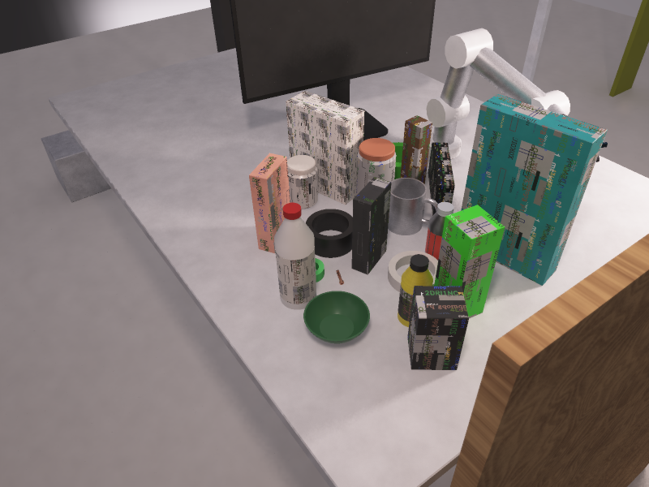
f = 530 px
Prompt: what depth is the box at (269, 198) at
In feet, please.
Response: ~3.3 feet

Prompt: Which sits closer to the camera, the spot at pixel (175, 385) or the bottle at (295, 259), in this frame?
Response: The bottle at (295, 259)

Prompt: Tell me how far it is between the bottle at (295, 259) and the box at (269, 198). In feet, please.
Response: ~0.5 feet

Prompt: Quick check: how far is the spot at pixel (175, 385) from the spot at pixel (409, 252)? In feet, please.
Response: ~4.0 feet

Prompt: distance camera the spot at pixel (131, 308)
In feet, please.
Response: ~7.3 feet

Prompt: Which one's further back, the spot at pixel (118, 268) or the spot at pixel (409, 252)?
Response: The spot at pixel (118, 268)

